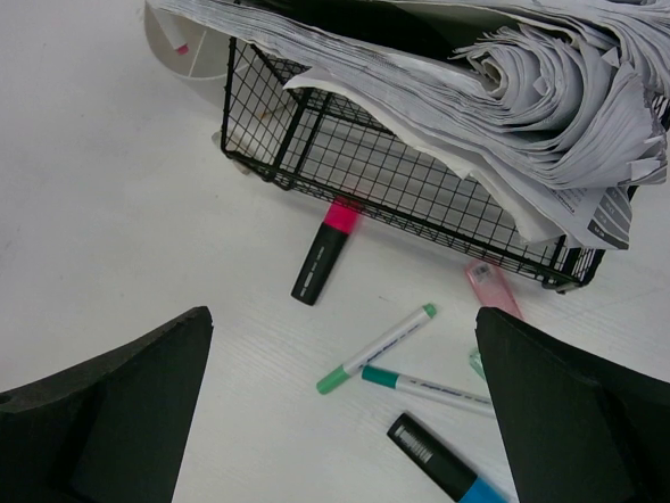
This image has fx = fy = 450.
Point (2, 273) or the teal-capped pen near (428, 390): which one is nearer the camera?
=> teal-capped pen near (428, 390)
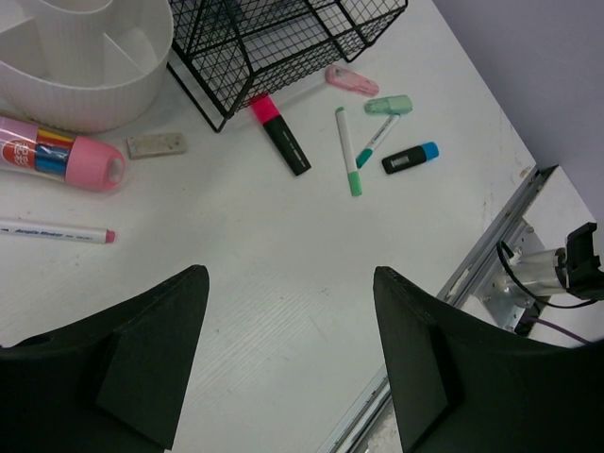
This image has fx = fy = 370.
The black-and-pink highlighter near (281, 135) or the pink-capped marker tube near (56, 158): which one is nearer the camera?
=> pink-capped marker tube
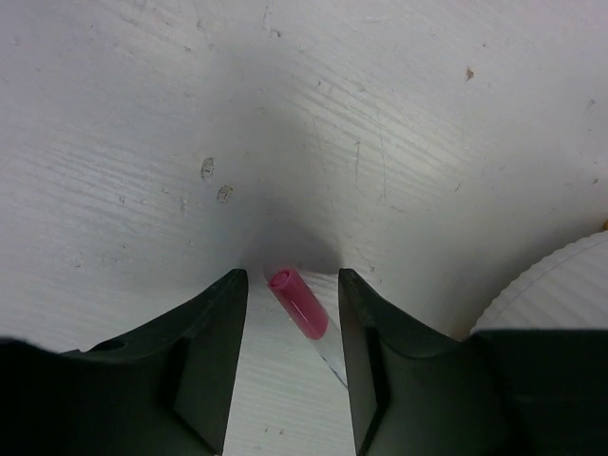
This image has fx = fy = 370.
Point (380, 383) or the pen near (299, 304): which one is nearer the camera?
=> point (380, 383)
